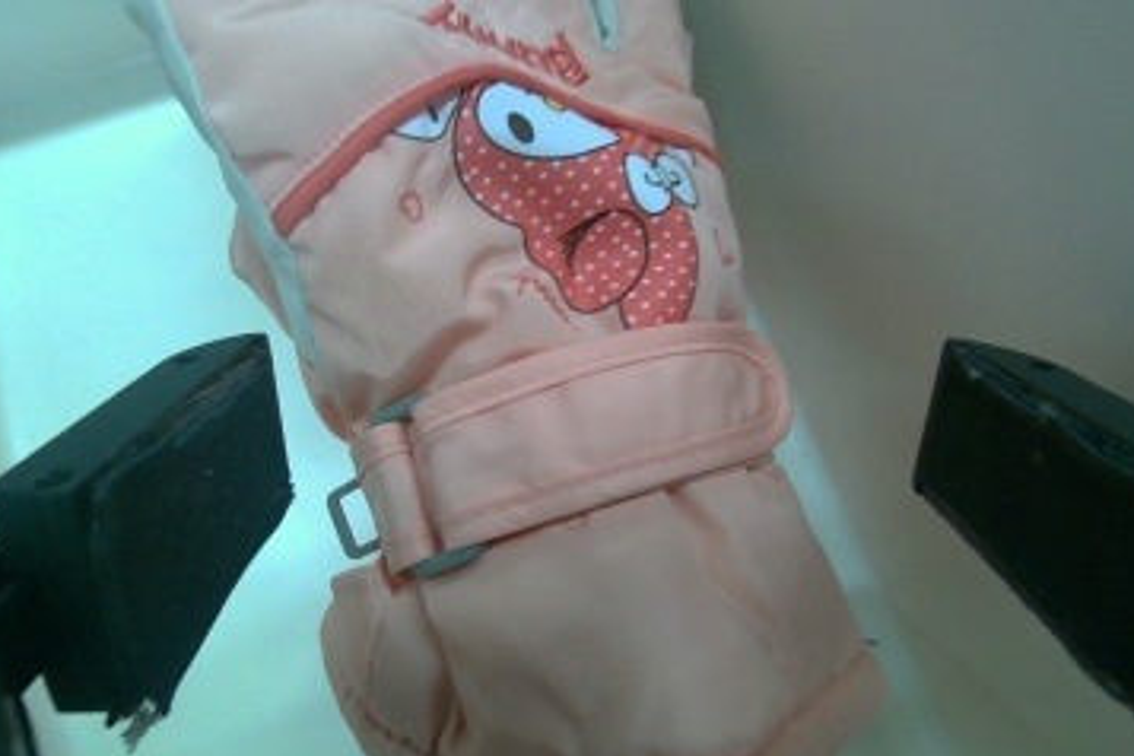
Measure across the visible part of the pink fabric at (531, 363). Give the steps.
Physical size ≈ 7.0 cm
Edges: (329, 423), (740, 302)
Size in the image = √((740 − 329)² + (423 − 302)²) = 428 px
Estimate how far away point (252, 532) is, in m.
0.08
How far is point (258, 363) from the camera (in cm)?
8.9
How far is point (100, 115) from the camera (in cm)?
20.2
